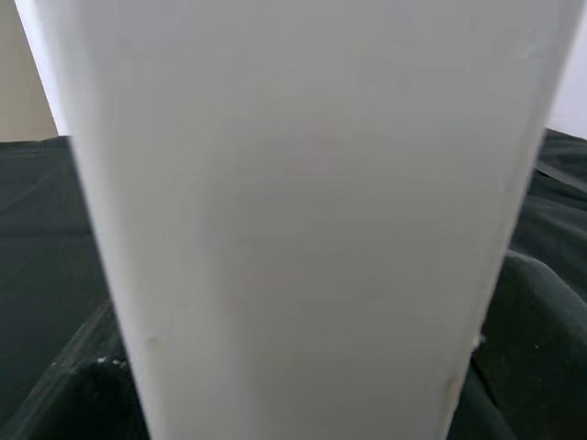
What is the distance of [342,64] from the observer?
54 millimetres

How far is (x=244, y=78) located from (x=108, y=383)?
53mm

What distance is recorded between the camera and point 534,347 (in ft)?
0.204

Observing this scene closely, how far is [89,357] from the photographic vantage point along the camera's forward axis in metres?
0.059

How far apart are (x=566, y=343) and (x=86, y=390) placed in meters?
0.075

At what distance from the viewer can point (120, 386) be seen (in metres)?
0.061

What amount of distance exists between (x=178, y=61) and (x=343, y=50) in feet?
0.077

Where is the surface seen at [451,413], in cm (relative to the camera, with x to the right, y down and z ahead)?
(3.0, 3.7, 6.9)

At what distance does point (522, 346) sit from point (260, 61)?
6.4cm

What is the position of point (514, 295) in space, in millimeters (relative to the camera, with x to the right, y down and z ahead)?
(40, 15, 66)

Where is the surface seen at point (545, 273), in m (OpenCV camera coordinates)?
(0.045, 0.010, 0.065)

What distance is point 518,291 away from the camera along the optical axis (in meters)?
0.065

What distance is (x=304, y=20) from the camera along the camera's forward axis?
0.051m

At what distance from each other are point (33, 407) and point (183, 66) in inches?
2.11

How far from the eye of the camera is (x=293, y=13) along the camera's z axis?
50 millimetres

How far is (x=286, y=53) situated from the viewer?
0.175 ft

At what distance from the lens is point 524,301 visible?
0.064 m
